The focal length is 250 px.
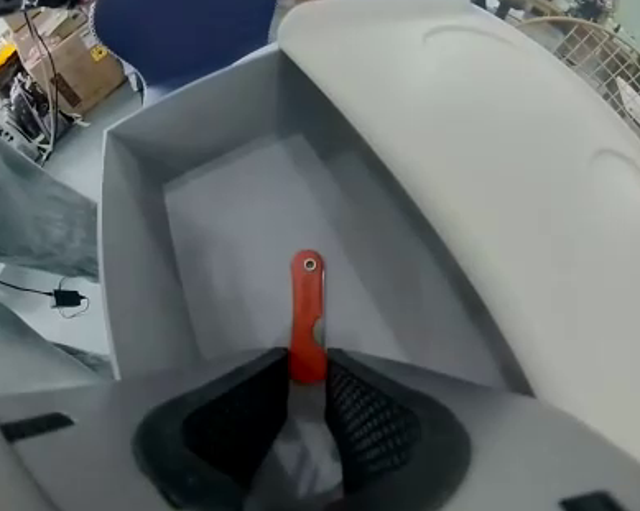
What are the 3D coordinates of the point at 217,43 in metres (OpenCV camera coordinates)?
(-0.264, -0.545, 0.481)

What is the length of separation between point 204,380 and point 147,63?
761 millimetres

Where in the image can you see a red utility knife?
(308,303)

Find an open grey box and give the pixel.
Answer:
[224,219]

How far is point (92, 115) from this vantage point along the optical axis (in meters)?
1.033

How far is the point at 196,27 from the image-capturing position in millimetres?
416

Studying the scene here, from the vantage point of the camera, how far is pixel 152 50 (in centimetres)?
42.0

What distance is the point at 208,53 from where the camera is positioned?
1.628 feet

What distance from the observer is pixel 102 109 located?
103.8cm

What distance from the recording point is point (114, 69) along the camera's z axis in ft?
3.167

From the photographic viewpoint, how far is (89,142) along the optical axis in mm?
981

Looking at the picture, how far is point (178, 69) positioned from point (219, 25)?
0.166 m

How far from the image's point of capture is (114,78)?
1.007m

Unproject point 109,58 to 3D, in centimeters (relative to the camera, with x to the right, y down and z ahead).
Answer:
(-121.7, -110.5, 89.2)

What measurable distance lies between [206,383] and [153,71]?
30.38 inches

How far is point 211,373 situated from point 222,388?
1.2 cm
